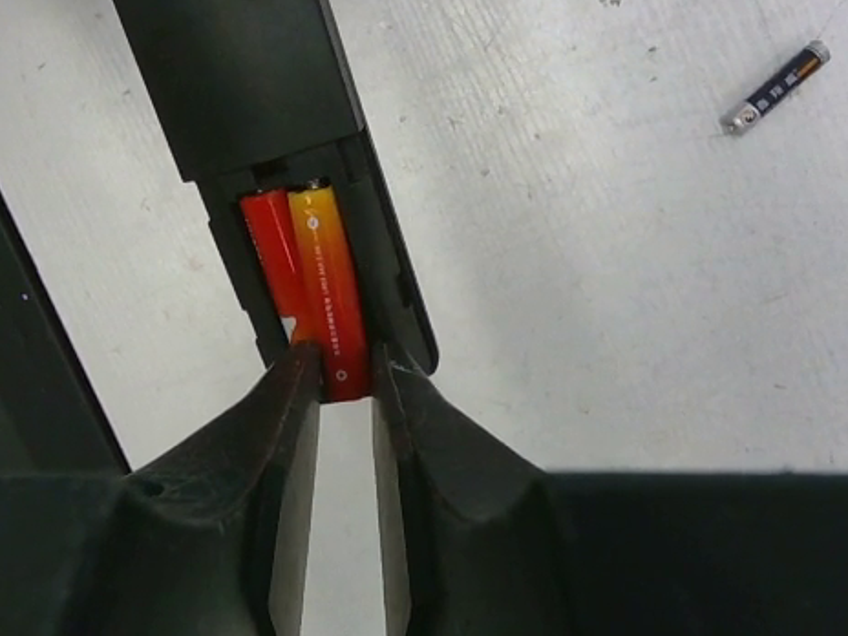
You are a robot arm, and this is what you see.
Question: What would the orange-red battery near x=322, y=247 measure tip to tip? Answer in a sentence.
Answer: My estimate is 1.7 in.

Question: Which of the two, the orange-red battery near x=322, y=247 or the dark grey battery near x=766, y=97, is further from the camera? Answer in a sentence.
Answer: The dark grey battery is further.

